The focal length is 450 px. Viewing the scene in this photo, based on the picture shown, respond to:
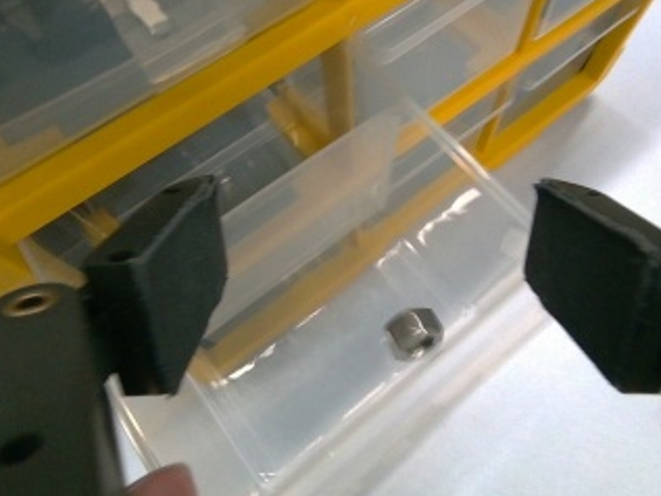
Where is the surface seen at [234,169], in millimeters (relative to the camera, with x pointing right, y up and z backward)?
(-50, 41, -242)

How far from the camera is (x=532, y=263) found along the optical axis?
0.353 feet

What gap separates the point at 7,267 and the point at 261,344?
0.671 feet

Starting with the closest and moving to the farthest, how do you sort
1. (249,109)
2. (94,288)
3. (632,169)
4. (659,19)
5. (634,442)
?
(94,288) → (249,109) → (634,442) → (632,169) → (659,19)

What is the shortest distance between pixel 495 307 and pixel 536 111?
16.1cm

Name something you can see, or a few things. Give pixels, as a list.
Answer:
- clear plastic drawer (347,194)
- small steel hex nut (413,334)

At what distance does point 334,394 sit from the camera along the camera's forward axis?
0.298m

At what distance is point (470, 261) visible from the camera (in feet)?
1.077

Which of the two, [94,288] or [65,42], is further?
[65,42]

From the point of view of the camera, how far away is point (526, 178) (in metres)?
0.353

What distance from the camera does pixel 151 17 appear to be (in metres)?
0.115

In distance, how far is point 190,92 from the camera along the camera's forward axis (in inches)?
5.13

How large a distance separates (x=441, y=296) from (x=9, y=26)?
10.93 inches

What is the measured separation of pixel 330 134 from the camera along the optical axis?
8.54 inches

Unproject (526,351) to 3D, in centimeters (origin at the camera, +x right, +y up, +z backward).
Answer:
(13.2, -7.0, -29.9)

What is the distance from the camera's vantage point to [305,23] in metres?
0.138

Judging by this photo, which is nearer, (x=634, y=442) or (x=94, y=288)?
(x=94, y=288)

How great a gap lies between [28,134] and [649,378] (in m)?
0.149
